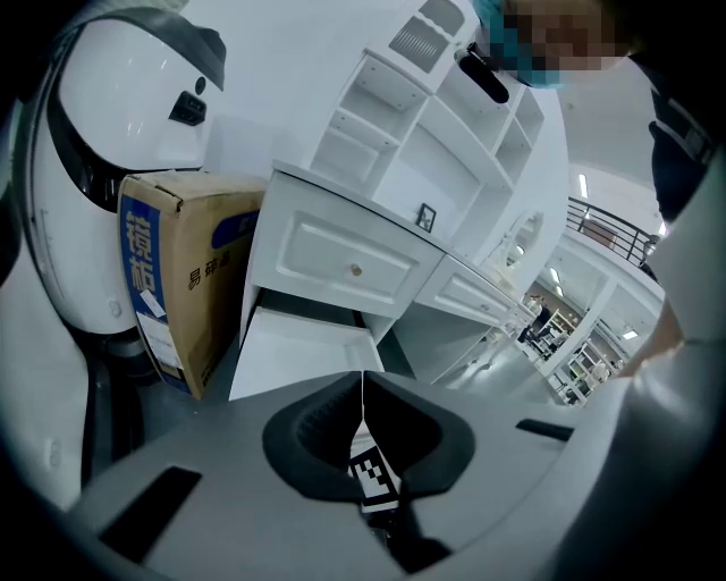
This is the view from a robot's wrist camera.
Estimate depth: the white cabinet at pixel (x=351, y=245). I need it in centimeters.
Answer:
32.5 cm
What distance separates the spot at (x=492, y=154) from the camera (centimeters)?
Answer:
58.8 cm
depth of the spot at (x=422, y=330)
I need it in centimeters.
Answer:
111.9 cm
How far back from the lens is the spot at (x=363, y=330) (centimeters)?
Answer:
54.2 cm
